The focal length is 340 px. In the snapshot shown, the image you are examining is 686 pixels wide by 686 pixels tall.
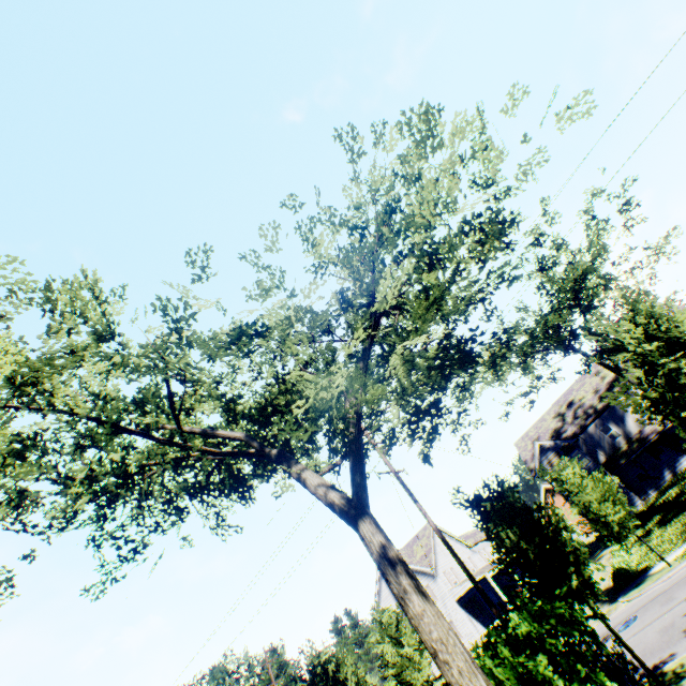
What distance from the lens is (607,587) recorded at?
21.1 meters

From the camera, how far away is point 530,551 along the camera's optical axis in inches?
413

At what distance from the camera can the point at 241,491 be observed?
10.6m

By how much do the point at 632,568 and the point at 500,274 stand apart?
25208mm

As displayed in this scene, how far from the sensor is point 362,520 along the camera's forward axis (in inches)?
233

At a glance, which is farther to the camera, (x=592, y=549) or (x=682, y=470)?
(x=592, y=549)

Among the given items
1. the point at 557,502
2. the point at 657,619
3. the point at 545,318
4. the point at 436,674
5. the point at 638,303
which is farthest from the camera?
the point at 557,502

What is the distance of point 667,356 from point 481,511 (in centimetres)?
739

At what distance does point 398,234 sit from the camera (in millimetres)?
8727

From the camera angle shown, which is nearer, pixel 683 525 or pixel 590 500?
pixel 590 500

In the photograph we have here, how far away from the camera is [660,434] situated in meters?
29.9

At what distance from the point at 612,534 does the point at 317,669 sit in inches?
627

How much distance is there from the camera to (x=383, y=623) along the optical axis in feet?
80.9

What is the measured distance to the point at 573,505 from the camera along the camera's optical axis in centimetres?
1923

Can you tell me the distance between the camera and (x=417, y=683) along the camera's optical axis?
22.2m

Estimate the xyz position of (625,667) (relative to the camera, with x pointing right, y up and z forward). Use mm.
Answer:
(5770, -6625, 7008)

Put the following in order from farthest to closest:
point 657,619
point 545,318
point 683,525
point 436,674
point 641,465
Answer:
point 436,674
point 641,465
point 545,318
point 683,525
point 657,619

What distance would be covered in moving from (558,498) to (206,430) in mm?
56259

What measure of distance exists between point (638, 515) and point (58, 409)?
36.9 metres

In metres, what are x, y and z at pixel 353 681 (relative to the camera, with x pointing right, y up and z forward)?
(0.45, -14.97, 15.18)

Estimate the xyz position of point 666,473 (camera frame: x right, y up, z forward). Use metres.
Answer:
(27.51, -11.09, 29.20)

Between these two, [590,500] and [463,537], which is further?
[463,537]

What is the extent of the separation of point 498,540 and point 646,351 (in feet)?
24.5
